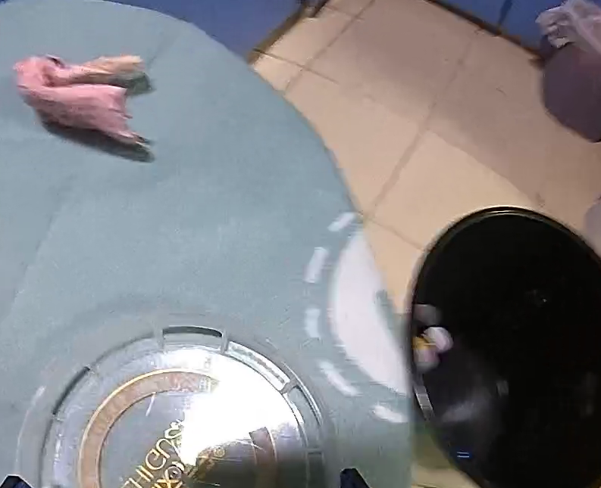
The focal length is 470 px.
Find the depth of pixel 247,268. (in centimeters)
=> 14.5
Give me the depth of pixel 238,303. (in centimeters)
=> 13.9
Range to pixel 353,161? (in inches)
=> 37.1
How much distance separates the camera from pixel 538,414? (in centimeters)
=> 44.7
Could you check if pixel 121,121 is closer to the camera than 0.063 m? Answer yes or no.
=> no
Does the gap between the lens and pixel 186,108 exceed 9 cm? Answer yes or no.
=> yes
